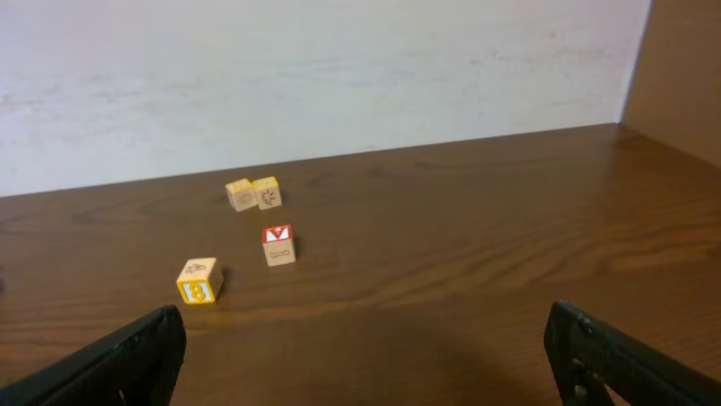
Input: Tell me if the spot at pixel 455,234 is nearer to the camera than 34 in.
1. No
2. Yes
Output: 2. Yes
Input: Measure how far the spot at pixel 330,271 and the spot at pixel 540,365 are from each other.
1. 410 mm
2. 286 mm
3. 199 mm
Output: 3. 199 mm
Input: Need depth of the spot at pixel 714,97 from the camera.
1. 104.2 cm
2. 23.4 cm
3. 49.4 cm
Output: 3. 49.4 cm
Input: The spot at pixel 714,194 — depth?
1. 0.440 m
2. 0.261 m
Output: 1. 0.440 m
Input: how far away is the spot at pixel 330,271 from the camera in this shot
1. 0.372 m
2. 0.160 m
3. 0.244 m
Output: 1. 0.372 m
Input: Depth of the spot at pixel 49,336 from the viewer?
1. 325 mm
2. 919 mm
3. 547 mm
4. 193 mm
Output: 1. 325 mm
